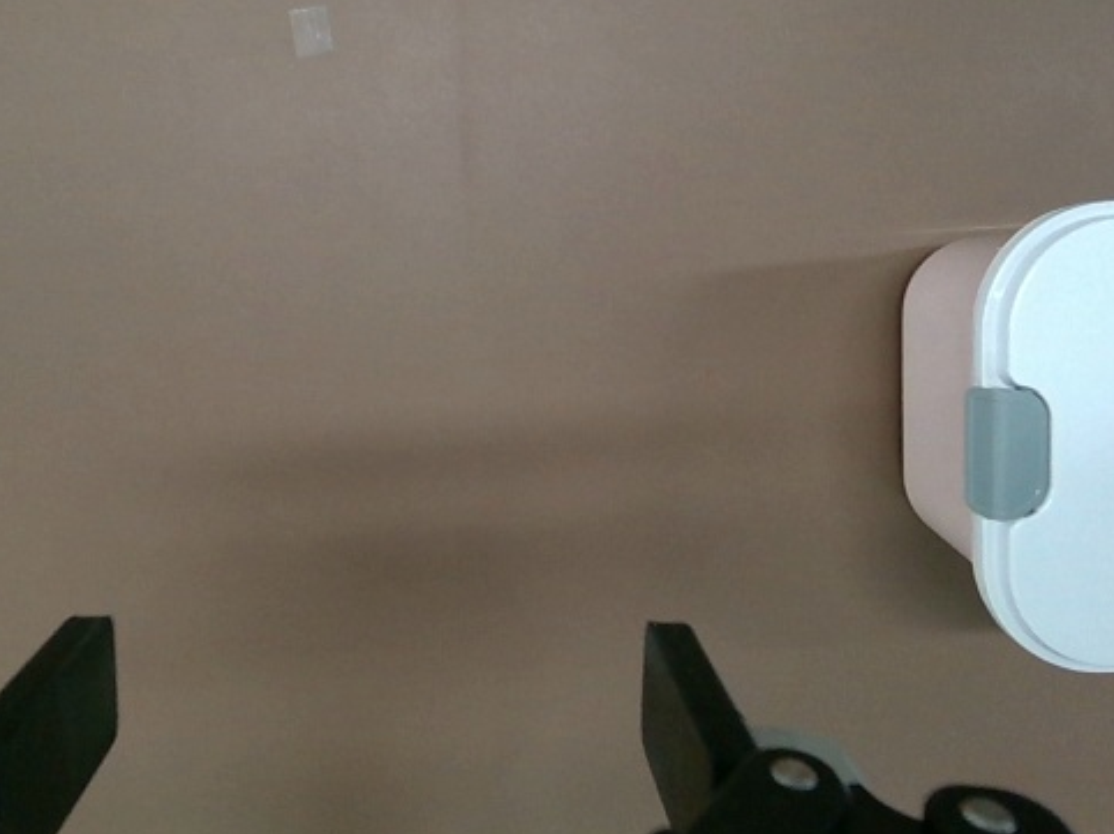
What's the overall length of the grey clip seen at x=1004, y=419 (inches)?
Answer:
2.5 inches
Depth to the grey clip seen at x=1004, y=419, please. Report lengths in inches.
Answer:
17.0 inches
